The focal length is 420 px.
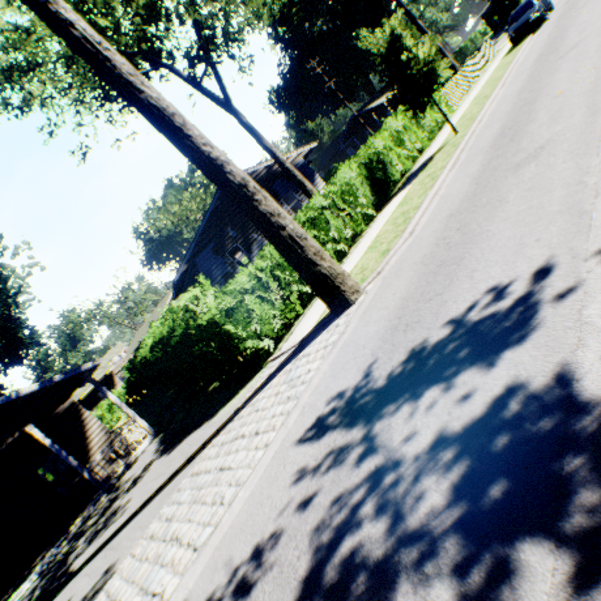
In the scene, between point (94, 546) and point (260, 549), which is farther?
point (94, 546)

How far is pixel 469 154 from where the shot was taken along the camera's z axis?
41.6 feet

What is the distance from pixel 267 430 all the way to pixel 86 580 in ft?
18.1

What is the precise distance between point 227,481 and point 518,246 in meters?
5.65

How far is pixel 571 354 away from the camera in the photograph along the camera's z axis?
11.4 feet

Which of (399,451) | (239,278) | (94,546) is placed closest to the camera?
(399,451)

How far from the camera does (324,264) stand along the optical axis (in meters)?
9.37

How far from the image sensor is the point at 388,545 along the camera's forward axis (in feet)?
10.8

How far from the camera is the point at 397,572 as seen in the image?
119 inches

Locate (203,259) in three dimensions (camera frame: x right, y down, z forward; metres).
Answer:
(-5.88, -2.41, 25.29)

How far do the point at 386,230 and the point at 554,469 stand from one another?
34.4ft

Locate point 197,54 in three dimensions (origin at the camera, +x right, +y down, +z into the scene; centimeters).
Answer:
(-492, -1171, 2060)

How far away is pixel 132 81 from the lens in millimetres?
8530

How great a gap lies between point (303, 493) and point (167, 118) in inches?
300

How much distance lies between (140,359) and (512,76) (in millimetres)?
21808

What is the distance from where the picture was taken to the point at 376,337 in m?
6.88

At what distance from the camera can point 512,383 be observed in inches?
146

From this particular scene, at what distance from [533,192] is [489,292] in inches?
98.1

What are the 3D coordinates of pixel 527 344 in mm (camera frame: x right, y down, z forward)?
(2146, 427, 3985)

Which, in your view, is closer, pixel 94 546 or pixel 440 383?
pixel 440 383

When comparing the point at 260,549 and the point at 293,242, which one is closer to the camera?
the point at 260,549

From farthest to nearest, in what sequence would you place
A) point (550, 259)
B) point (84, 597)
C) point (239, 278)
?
point (239, 278)
point (84, 597)
point (550, 259)

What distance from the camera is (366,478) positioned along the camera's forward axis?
13.7ft
